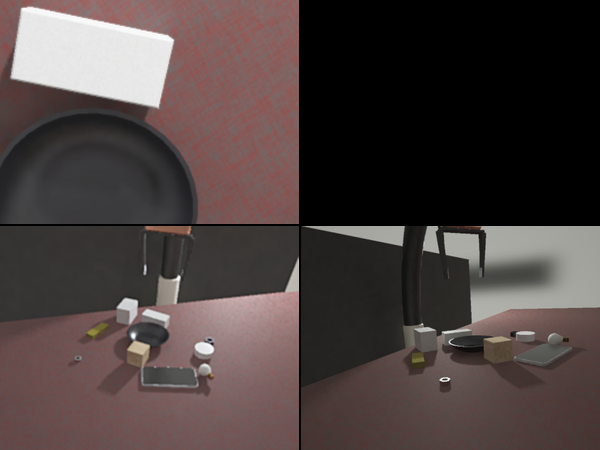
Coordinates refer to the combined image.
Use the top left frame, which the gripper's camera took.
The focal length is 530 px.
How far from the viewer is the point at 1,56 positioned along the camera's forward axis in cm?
32.1

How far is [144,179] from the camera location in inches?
13.36

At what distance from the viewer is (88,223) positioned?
344 mm

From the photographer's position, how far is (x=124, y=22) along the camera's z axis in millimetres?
322
